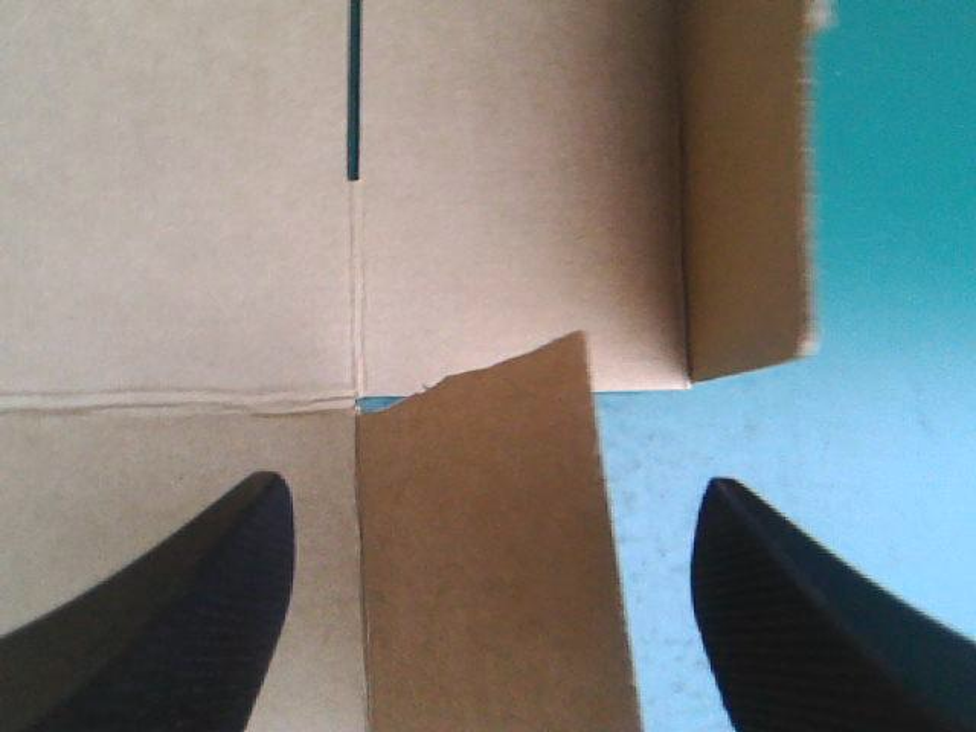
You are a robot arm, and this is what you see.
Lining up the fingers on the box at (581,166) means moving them 30 millimetres right and 36 millimetres up.
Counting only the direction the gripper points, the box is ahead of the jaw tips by 148 millimetres.
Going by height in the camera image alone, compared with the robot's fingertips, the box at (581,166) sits higher.
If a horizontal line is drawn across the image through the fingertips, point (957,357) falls above it.
